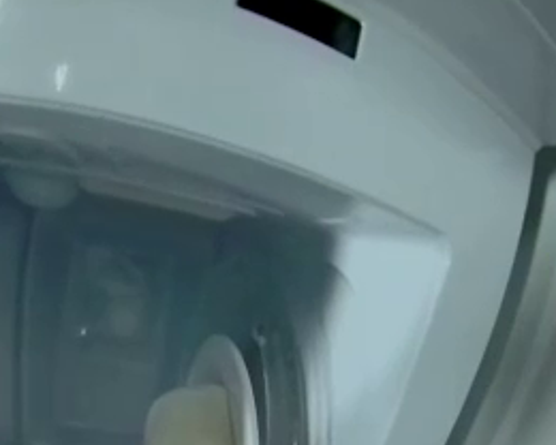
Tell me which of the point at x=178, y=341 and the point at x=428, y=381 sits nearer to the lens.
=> point at x=428, y=381
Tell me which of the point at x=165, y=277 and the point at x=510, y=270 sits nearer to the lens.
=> point at x=510, y=270
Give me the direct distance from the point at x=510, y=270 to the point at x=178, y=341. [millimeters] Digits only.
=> 296
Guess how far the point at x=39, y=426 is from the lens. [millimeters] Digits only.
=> 230
